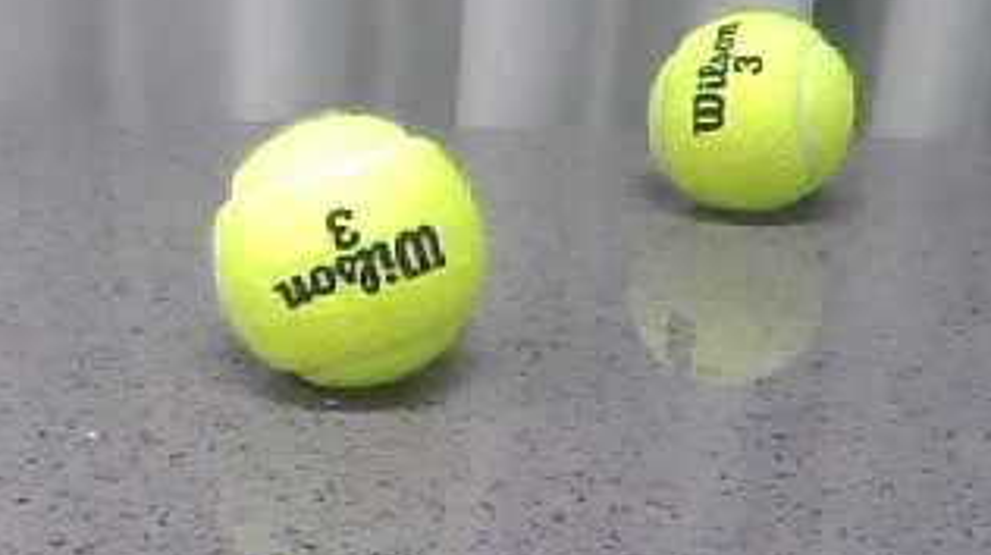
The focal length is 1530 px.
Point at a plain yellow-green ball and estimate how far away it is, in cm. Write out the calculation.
Pixel: (754, 98)
Endpoints: (650, 109), (854, 109)
Apparent span = 854 − 650 = 204 px
Physical span ≈ 6.6 cm
Depth = focal length × physical span ÷ apparent span = 1530 × 6.6 ÷ 204 = 49.5 cm
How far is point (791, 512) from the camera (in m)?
0.334
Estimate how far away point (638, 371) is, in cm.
40.5
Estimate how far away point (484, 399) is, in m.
0.388
